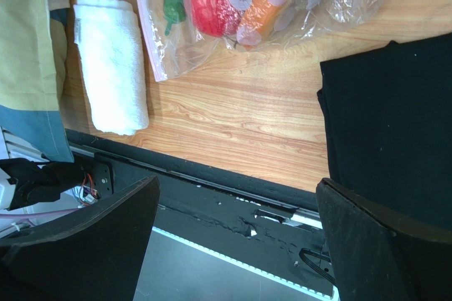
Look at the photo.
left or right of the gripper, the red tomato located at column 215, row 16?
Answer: left
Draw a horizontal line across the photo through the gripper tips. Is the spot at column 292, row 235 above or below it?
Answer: below
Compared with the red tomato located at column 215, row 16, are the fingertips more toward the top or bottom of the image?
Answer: bottom
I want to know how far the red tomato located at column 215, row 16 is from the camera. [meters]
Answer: 0.272
